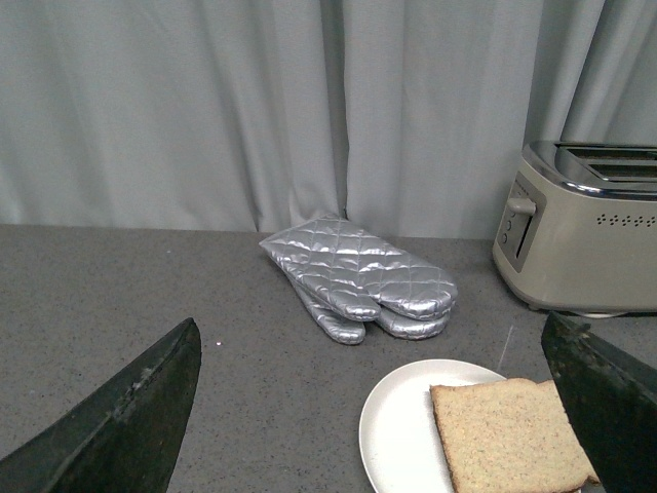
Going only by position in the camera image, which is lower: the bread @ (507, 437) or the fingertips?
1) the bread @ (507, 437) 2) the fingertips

1

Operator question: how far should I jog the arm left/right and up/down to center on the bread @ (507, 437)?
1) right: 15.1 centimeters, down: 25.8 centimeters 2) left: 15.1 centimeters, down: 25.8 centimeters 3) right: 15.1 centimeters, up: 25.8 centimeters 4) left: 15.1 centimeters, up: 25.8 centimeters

1

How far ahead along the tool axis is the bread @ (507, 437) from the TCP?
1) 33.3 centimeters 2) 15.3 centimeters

2

